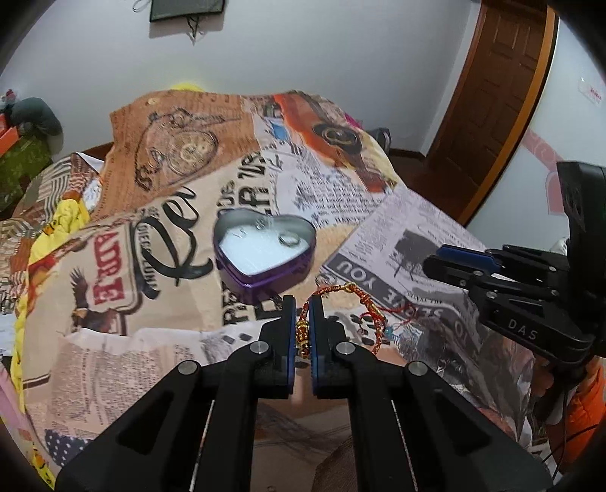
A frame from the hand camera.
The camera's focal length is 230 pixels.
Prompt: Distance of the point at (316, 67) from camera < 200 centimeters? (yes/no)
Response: yes

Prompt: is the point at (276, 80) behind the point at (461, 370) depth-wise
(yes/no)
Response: yes

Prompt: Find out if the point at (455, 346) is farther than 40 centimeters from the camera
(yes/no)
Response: no

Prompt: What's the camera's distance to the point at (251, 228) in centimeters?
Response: 23.6

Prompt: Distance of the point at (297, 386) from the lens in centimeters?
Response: 13.5

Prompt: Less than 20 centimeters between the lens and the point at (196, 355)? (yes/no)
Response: yes

